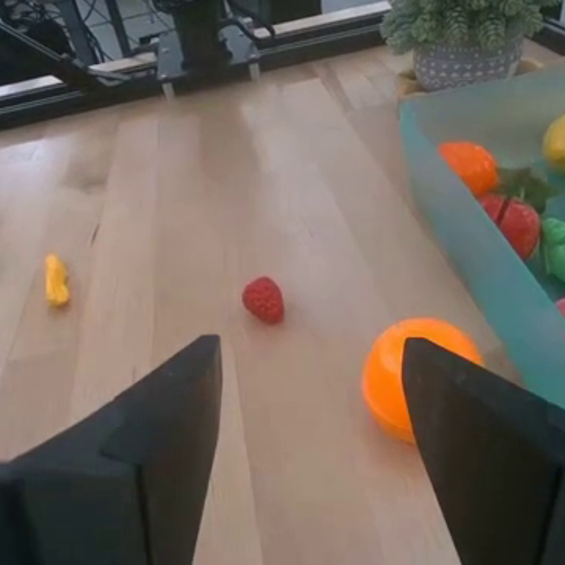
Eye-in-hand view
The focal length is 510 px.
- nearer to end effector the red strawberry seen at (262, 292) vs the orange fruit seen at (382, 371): the orange fruit
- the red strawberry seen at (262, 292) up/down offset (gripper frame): down 5.9 cm
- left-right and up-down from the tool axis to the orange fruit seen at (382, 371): right 4.0 cm, then down 6.4 cm
